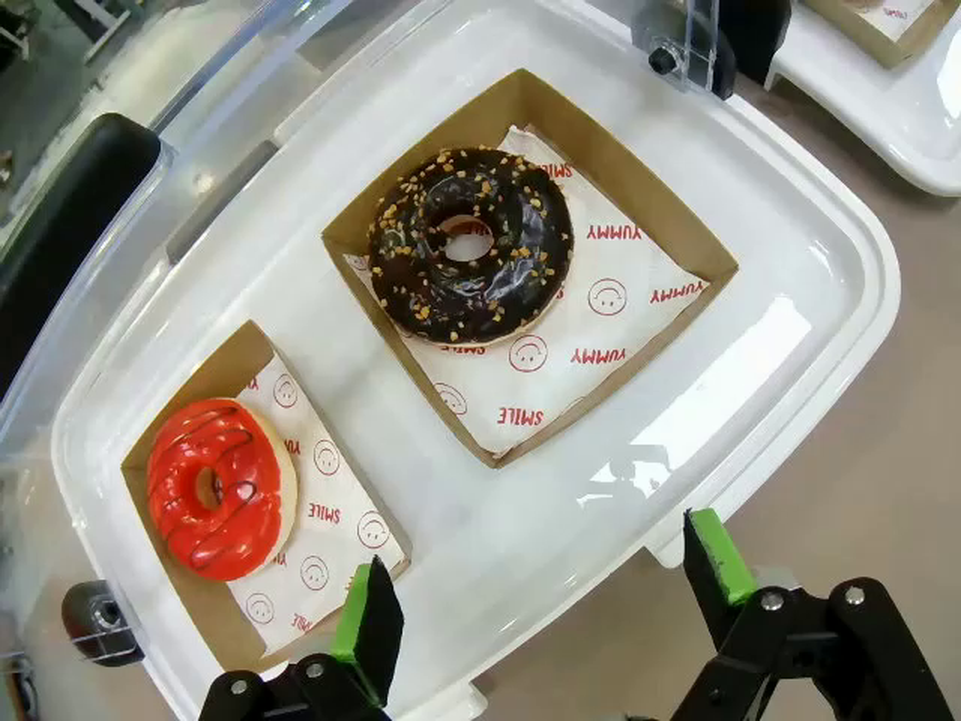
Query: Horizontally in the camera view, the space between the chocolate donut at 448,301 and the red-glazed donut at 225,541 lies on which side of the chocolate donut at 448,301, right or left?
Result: Left
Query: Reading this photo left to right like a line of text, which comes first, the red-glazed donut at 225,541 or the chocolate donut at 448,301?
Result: The red-glazed donut
